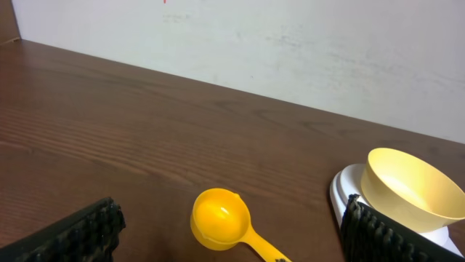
The gap between the jaw tips and the scoop near (221, 228) is about 19 cm.
The gap between the jaw tips and the scale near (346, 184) is about 29 cm.
The gap between the jaw tips and the handle is about 17 cm.
